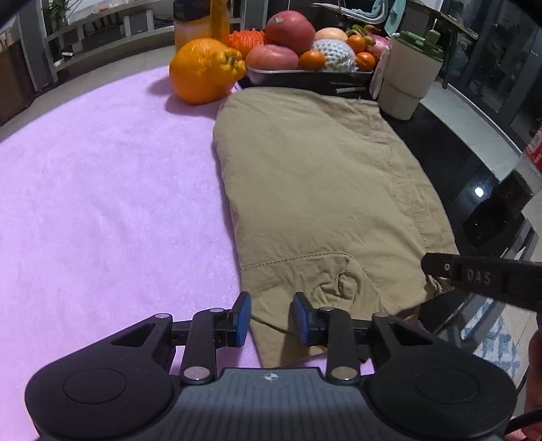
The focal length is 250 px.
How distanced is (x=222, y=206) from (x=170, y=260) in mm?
69

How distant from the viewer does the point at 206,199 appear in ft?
0.771

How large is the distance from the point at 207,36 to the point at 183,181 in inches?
9.34

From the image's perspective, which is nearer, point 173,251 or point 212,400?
point 212,400

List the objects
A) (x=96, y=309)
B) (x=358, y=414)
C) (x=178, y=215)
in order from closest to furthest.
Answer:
1. (x=358, y=414)
2. (x=96, y=309)
3. (x=178, y=215)

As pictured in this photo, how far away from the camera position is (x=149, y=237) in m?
0.209

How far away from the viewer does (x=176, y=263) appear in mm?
200

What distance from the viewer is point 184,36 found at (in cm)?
26.1

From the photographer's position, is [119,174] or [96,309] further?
[119,174]

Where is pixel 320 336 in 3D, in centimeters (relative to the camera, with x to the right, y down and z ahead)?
(2.1, 4.1, 10.2)

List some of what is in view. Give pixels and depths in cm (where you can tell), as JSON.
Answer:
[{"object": "pink cloth", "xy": [102, 204], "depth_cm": 22.4}, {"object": "khaki garment", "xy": [315, 190]}, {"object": "green lid", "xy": [417, 43]}]

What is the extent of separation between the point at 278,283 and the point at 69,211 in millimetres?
248

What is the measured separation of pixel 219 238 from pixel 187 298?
58 mm

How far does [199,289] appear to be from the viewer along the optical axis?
19.1 centimetres

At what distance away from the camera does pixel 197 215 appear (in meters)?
0.225

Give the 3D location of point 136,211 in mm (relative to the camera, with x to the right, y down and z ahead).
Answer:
(-132, -28, 221)

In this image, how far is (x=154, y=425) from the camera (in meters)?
0.042

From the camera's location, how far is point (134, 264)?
196 millimetres
